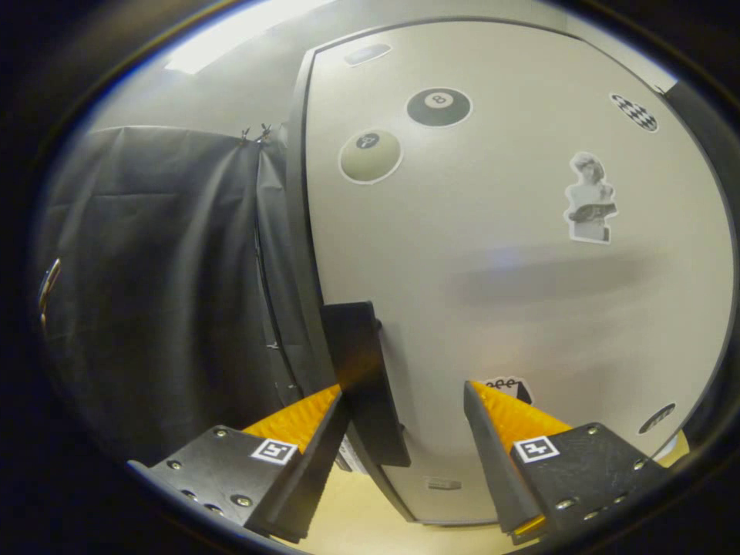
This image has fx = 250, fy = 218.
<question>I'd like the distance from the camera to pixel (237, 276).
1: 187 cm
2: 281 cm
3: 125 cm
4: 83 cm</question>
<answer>4</answer>
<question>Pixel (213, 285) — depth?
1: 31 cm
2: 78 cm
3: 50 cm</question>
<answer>2</answer>
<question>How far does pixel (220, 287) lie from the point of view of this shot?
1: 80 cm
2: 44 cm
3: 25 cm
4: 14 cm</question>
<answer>1</answer>
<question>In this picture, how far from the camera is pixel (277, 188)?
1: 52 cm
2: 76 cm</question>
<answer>2</answer>
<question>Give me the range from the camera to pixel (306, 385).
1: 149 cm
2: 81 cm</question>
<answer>2</answer>
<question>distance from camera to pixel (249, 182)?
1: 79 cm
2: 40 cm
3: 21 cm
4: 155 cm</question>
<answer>1</answer>
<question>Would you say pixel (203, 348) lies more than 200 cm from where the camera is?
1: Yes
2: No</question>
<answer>2</answer>
